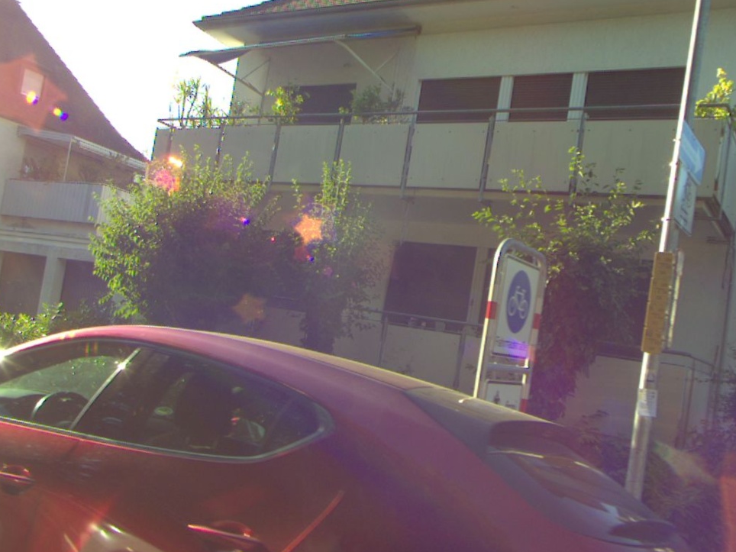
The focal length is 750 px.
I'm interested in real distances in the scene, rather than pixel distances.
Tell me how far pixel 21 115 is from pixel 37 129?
74cm

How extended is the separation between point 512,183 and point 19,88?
23.6 meters

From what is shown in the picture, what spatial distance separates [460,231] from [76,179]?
70.2 feet

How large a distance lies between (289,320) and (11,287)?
11.4m

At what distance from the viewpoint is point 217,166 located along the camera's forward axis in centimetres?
1242

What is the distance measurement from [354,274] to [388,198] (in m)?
1.73

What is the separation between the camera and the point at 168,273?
32.9 feet

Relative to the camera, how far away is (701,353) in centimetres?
1014

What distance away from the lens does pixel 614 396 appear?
8.69m

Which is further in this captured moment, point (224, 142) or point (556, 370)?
point (224, 142)

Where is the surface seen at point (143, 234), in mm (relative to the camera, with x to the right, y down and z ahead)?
(-3129, -542, 10571)

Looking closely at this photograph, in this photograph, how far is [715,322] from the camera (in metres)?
10.1

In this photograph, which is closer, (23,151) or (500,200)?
(500,200)

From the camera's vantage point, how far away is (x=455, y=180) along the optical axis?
10.1 meters

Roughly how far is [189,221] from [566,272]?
5140 millimetres

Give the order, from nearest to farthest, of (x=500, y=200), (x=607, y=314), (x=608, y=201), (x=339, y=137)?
(x=607, y=314) < (x=608, y=201) < (x=500, y=200) < (x=339, y=137)

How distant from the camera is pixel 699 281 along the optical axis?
10304mm

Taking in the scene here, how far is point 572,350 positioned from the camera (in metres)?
8.12

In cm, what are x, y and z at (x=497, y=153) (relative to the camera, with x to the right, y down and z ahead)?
(168, -153, 982)

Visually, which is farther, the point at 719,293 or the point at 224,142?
the point at 224,142

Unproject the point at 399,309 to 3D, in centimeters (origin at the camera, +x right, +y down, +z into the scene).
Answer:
(55, 55, 1276)

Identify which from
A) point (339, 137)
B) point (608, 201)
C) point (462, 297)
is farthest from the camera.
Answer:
point (462, 297)

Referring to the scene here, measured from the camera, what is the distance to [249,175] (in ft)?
34.8
